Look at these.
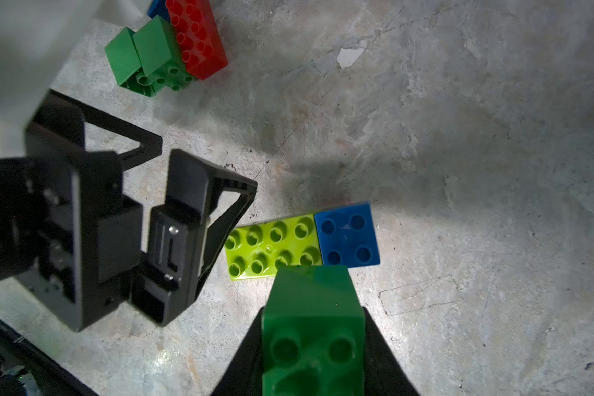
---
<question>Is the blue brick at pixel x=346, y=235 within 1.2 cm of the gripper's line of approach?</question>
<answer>No.</answer>
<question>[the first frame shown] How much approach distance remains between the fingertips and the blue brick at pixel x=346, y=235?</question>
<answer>4 cm.</answer>
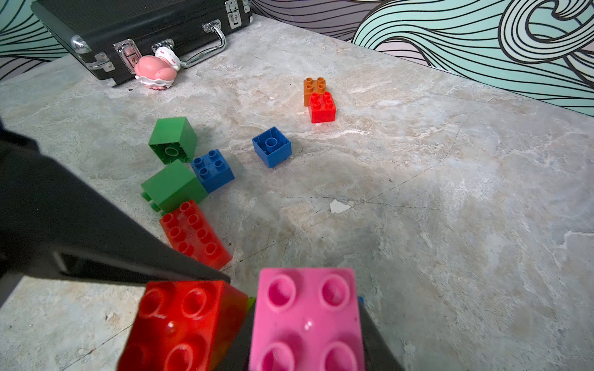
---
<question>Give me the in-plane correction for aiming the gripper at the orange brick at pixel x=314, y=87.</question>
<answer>1 cm right; 7 cm up.</answer>
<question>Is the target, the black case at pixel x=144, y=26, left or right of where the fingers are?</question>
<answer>Left.</answer>
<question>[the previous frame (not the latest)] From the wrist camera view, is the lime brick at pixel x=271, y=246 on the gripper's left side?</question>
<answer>Yes.</answer>
